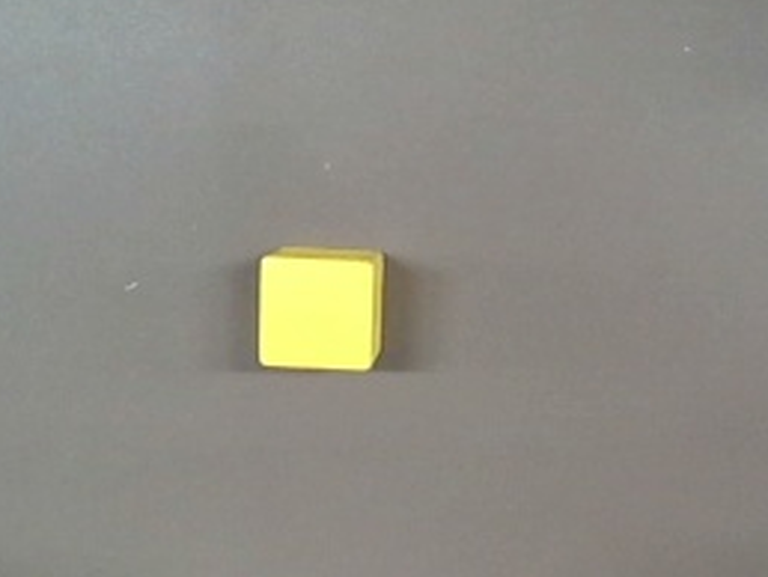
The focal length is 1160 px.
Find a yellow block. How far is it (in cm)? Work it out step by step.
Position in the image: (320, 310)
Endpoints: (257, 310), (382, 310)
Size in the image = 382 − 257 = 125 px
Physical size ≈ 5.6 cm
Depth = focal length × physical size ÷ size in the image = 1160 × 5.6 ÷ 125 = 52.0 cm
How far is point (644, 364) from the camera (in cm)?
56.3
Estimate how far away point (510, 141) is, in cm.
54.1
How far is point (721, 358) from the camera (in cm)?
56.1
